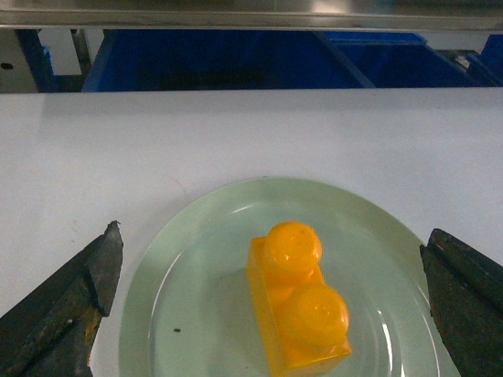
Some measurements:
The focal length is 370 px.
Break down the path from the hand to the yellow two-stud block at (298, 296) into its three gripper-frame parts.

right 0.6 in, down 2.2 in, forward 1.3 in

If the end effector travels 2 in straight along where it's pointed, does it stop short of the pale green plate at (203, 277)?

yep

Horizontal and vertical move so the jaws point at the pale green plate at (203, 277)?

left 1.2 in, down 3.6 in

